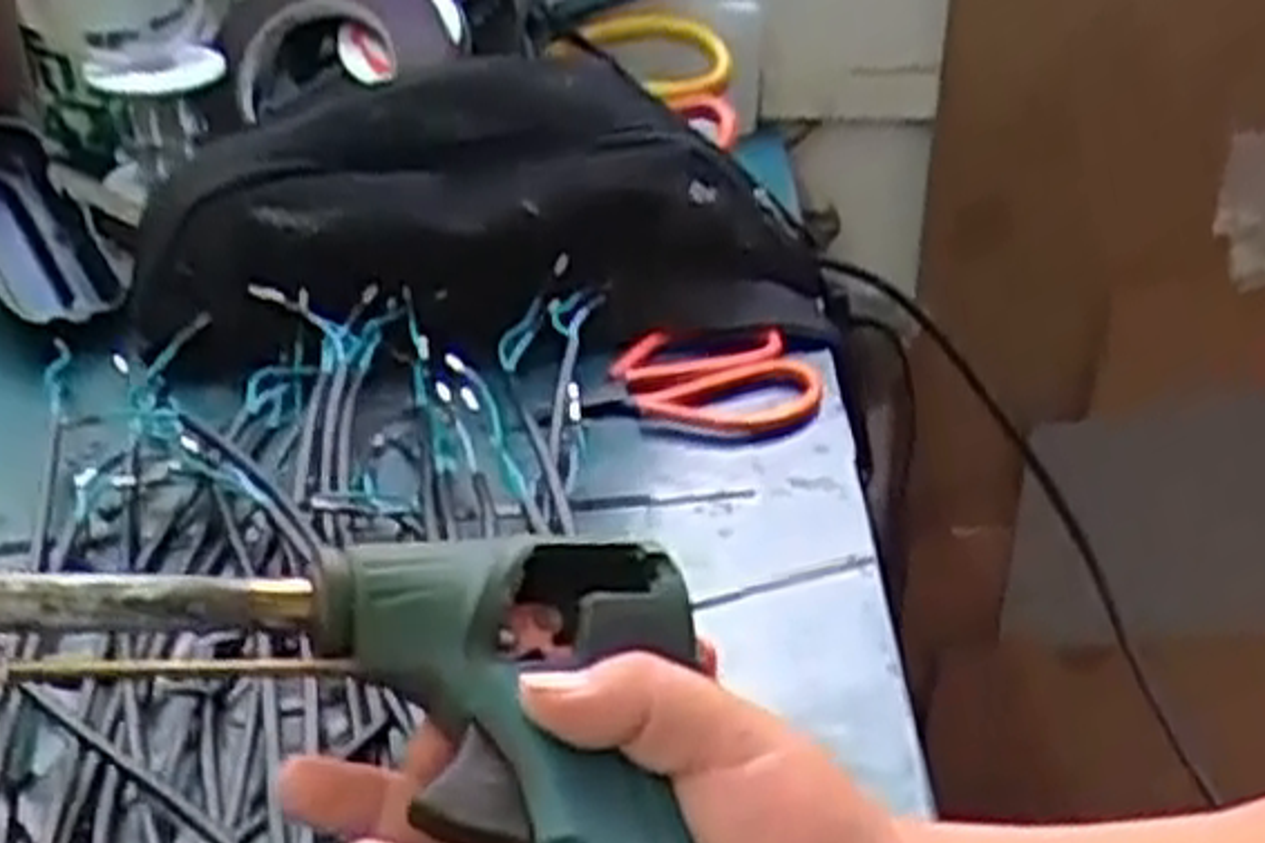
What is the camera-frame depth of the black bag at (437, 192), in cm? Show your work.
Edge pixels: (130, 284), (815, 249)
True span across the line of sight ≈ 27.9 cm
Apparent span = √((815 - 130)² + (284 - 249)²) = 686 px
Focal length ≈ 1530 px
Depth = focal length × true span / apparent span = 1530 × 27.9 / 686 = 62.2 cm
